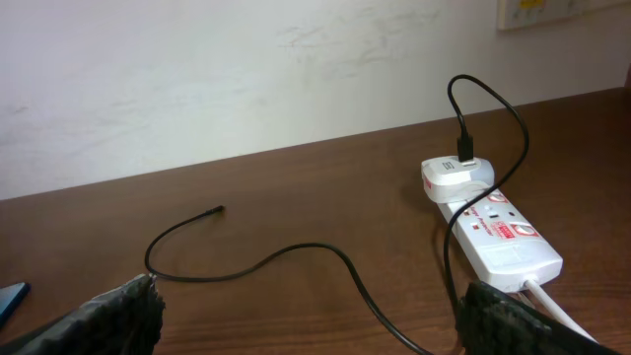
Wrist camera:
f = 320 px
[INFO] the spot at (168, 26) or the spot at (604, 287) farther away: the spot at (168, 26)
[INFO] the spot at (422, 185) z distance from camera: 43 centimetres
[INFO] viewer distance to the spot at (392, 118): 61 centimetres
